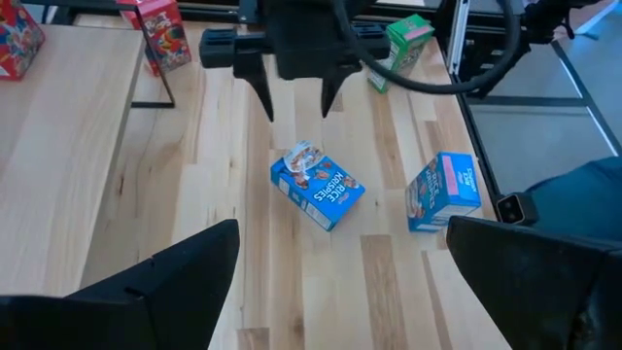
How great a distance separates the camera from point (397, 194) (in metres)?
0.510

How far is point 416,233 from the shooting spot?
0.483m

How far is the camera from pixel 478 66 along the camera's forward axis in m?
0.799

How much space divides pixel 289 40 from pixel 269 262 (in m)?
0.296

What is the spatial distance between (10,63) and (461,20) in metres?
0.725

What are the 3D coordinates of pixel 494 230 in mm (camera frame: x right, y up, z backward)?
(48, -14, -84)

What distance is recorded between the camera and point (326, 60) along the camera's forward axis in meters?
0.252

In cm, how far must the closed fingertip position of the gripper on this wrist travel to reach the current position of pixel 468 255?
4.0

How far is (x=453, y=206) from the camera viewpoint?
387mm

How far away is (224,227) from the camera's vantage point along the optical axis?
9.8 cm

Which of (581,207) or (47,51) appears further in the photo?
(581,207)

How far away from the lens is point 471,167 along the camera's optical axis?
40.2 cm

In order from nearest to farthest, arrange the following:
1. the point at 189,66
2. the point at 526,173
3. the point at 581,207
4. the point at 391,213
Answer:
the point at 391,213, the point at 189,66, the point at 581,207, the point at 526,173

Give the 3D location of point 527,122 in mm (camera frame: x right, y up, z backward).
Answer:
(1386, 361, -2028)

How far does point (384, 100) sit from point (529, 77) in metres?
2.264

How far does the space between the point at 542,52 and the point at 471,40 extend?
231.3 cm

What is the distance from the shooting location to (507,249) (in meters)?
0.078

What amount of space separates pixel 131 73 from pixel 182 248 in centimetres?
35.9

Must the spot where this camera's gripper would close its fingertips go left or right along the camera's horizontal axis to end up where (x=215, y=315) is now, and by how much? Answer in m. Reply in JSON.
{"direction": "left", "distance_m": 0.038}

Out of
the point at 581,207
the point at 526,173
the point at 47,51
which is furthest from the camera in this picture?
the point at 526,173

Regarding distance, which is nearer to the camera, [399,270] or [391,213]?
[399,270]

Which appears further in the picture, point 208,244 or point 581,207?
point 581,207

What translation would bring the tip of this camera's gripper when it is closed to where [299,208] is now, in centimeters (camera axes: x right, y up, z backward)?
(-3.2, -2.6, -36.6)

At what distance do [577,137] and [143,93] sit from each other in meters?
2.514

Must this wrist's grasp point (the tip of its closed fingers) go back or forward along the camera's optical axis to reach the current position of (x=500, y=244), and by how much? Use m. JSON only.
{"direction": "back", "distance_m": 0.029}

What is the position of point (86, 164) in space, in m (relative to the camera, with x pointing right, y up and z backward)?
(-0.223, 0.013, -0.304)

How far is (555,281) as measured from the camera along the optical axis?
6.5 centimetres
